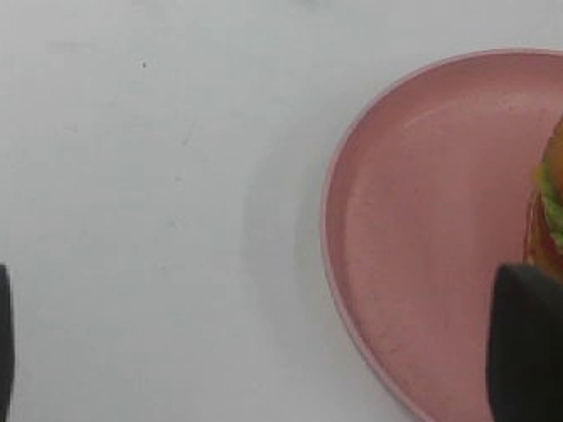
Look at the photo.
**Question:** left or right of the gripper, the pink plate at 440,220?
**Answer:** right

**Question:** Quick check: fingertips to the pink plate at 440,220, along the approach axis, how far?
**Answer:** 0.24 metres

